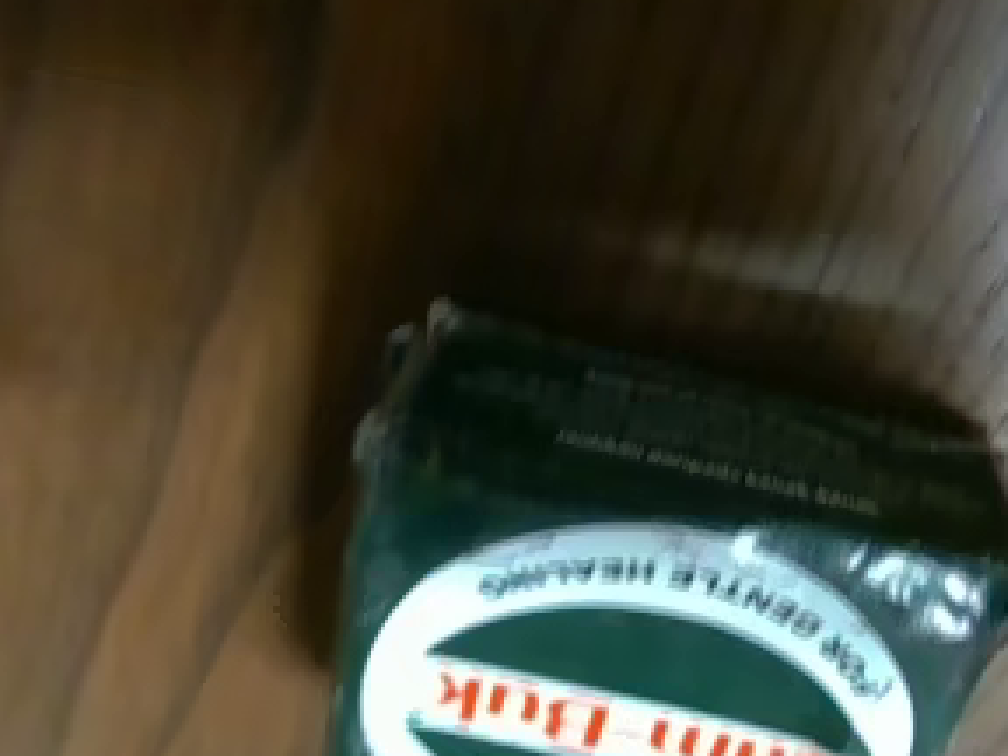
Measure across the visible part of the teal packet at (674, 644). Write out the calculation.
Physical size ≈ 6.1 cm
Opposite edges: (349, 570), (963, 710)
Apparent size = sqrt((963 - 349)^2 + (710 - 570)^2) = 630 px
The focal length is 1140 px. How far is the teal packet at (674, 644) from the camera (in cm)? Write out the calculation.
Depth = focal length * physical size / apparent size = 1140 * 6.1 / 630 = 11.0 cm
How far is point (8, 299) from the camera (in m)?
0.125
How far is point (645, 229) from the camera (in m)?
0.112
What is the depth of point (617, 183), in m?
0.110
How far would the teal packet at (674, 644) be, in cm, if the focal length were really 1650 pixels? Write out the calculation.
Depth = focal length * physical size / apparent size = 1650 * 6.1 / 630 = 16.0 cm
